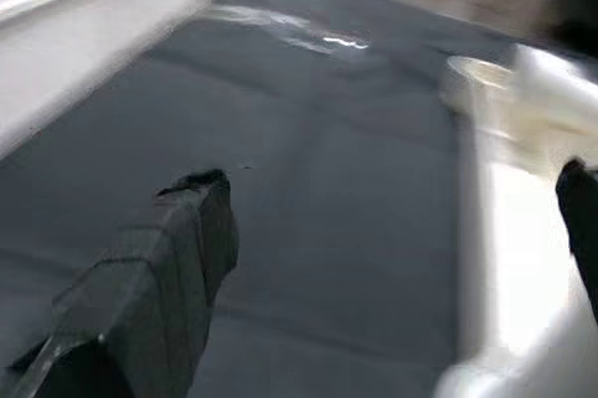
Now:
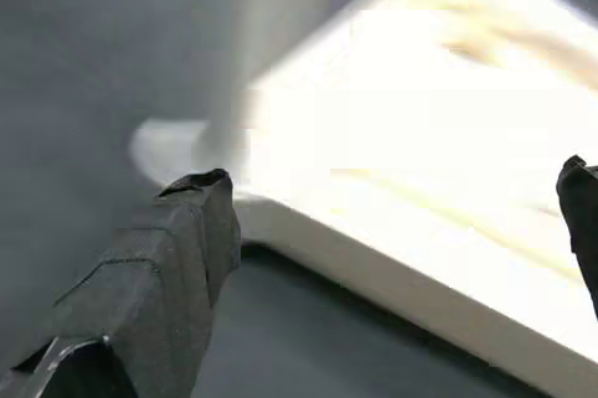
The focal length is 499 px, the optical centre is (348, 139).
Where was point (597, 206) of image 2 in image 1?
on the gripper
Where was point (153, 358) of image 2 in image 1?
on the gripper
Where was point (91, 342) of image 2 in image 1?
on the gripper
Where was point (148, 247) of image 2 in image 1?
on the gripper
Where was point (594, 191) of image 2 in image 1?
on the gripper
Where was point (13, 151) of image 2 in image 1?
out of view
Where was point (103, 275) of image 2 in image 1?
on the gripper
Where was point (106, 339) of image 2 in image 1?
on the gripper
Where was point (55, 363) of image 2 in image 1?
on the gripper
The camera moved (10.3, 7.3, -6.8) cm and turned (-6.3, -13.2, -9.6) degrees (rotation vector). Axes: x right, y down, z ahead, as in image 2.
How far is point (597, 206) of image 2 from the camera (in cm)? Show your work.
In image 1: it moves with the camera, so can't triangulate
Estimated depth ≈ 8.8 cm
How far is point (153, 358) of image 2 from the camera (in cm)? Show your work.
In image 1: it moves with the camera, so can't triangulate
Estimated depth ≈ 6.5 cm
